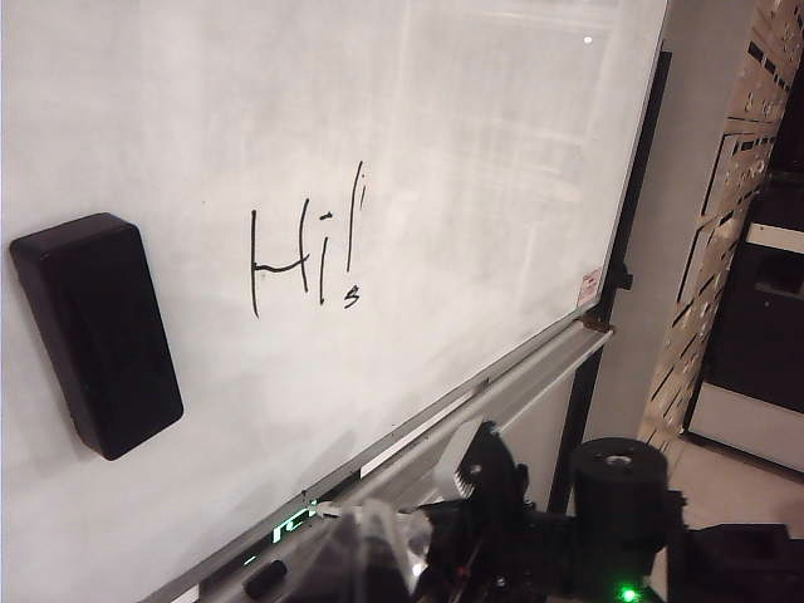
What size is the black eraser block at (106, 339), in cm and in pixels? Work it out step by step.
Actual size ≈ 12.6 cm
Edges: (68, 223), (141, 442)
Size in pixels = sqrt((141 - 68)^2 + (442 - 223)^2) = 231 px
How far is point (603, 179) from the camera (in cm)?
92.0
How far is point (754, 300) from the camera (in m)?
1.957
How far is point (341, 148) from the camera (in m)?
0.411
